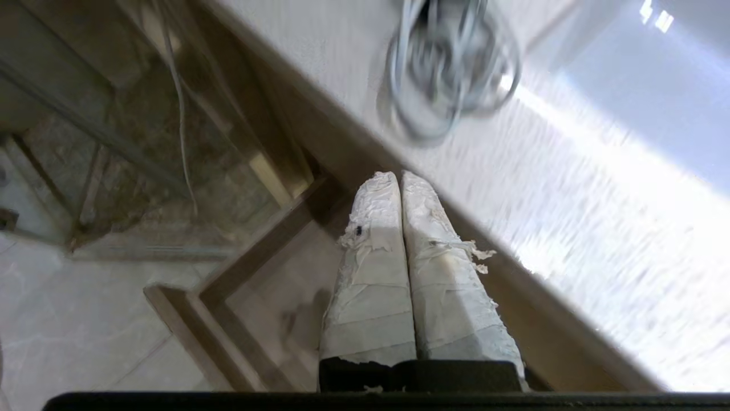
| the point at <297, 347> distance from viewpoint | 0.72 meters |
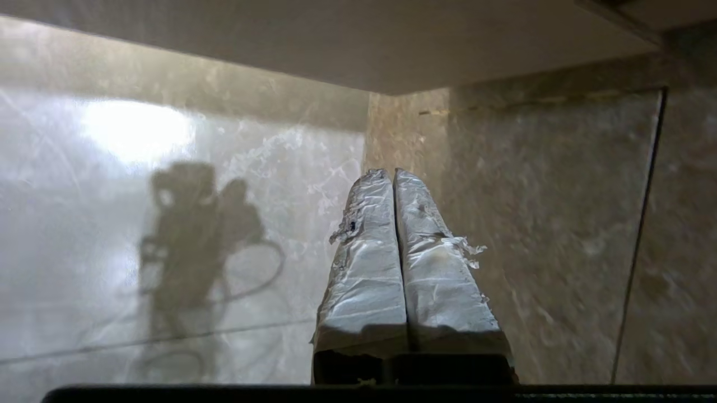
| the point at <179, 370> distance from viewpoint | 0.56 meters |
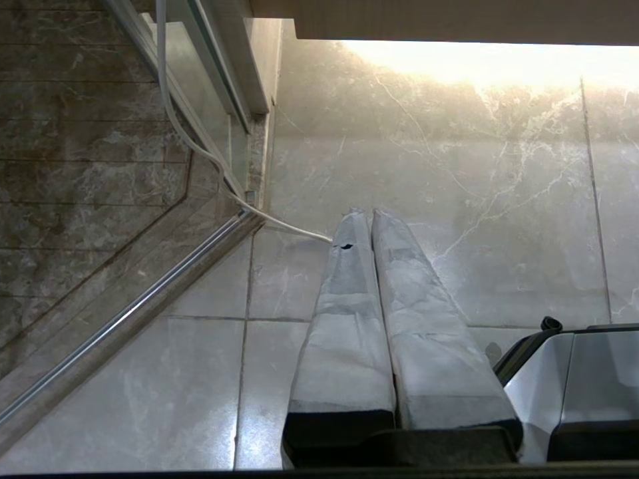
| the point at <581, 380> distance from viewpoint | 0.27 meters |
